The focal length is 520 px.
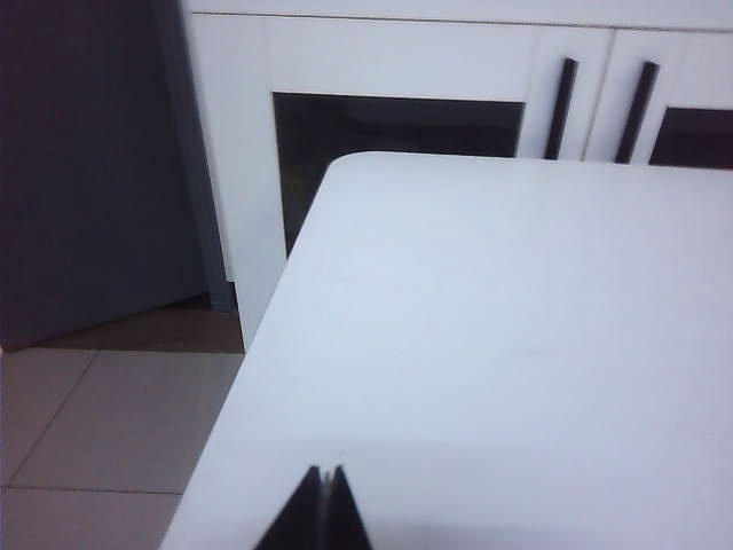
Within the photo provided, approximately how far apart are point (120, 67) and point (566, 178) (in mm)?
1055

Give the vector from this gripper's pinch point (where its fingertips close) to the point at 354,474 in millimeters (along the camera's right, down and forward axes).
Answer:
(0, 44, 120)

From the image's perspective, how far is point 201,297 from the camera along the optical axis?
1616 mm

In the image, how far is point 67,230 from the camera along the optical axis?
1283 millimetres

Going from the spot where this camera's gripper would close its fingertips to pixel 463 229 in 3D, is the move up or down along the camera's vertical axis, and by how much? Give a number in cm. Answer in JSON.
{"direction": "up", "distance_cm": 7.3}

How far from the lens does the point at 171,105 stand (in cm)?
124.2

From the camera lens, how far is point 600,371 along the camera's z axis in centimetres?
26.9

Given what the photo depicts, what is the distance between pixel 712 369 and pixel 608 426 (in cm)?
7.9

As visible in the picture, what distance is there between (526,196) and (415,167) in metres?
0.11

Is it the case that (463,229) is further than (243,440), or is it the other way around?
(463,229)

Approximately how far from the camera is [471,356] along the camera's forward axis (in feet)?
0.90

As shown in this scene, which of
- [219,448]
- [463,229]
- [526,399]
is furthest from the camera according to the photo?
[463,229]

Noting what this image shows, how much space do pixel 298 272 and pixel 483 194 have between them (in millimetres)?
191

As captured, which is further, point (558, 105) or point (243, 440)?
point (558, 105)

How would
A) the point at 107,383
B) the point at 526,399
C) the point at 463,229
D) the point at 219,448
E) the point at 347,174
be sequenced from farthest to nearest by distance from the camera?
the point at 107,383 → the point at 347,174 → the point at 463,229 → the point at 526,399 → the point at 219,448

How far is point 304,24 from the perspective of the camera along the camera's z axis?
49.5cm

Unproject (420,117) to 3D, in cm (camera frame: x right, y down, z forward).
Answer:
(4.6, -16.5, 54.1)

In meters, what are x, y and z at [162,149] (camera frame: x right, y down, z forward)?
(-0.528, -0.312, 1.287)

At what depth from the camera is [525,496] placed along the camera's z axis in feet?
0.69

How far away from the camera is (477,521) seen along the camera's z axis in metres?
0.20

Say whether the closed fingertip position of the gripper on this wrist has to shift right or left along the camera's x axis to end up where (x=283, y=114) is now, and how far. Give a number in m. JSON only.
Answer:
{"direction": "left", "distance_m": 0.088}

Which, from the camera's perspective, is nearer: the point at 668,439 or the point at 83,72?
the point at 668,439

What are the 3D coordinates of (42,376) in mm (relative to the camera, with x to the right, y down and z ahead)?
(-851, 256, 1334)

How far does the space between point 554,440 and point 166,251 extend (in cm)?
138.7

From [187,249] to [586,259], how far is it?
1304 millimetres

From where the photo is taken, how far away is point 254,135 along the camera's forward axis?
55.6 centimetres

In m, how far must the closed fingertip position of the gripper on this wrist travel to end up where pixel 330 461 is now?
0.13
